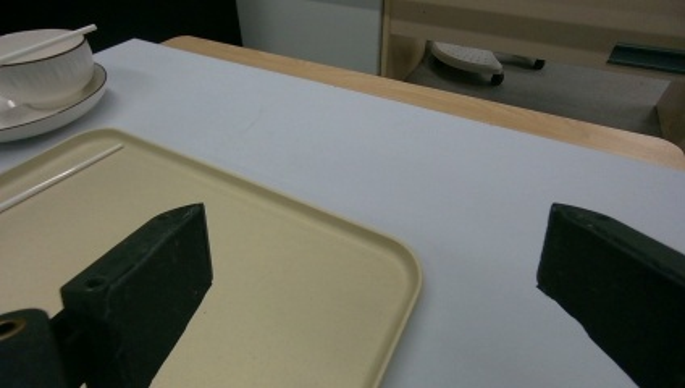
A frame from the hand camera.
nearer to lens (the point at [231, 36] / the point at [67, 122]):
the point at [67, 122]
distance from camera to the point at [514, 47]:
1.2 m
distance between the point at [491, 44] and the point at [611, 115]:
0.7 m
viewer distance to the point at [553, 26]:
1.1 m
the point at [611, 115] depth estimate:
1.5 m
distance from camera to the point at [491, 44]:
1.2 m
